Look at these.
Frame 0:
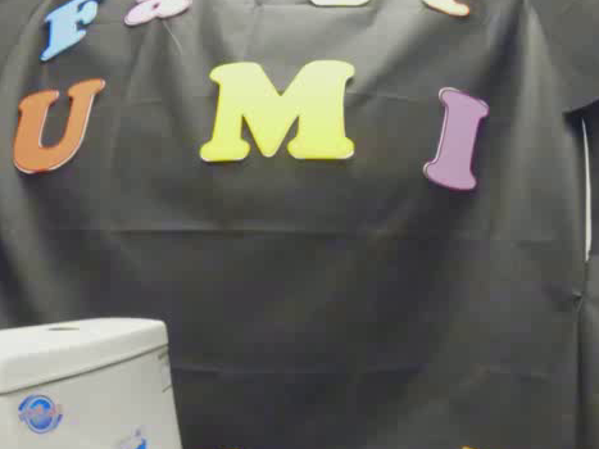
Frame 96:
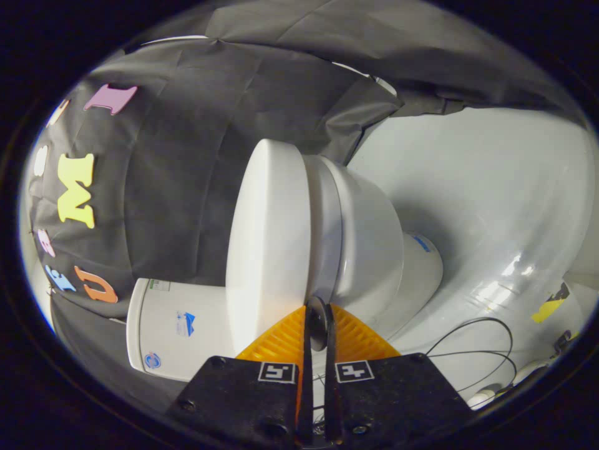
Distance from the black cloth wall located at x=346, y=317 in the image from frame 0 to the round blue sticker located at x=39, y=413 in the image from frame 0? 0.850 metres
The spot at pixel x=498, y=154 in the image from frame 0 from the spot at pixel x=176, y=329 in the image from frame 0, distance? 1.041 metres
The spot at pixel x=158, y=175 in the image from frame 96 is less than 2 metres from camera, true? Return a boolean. true
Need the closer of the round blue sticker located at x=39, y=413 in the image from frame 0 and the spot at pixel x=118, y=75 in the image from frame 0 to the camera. the round blue sticker located at x=39, y=413 in the image from frame 0
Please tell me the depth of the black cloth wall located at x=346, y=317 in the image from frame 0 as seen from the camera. 1.051 metres
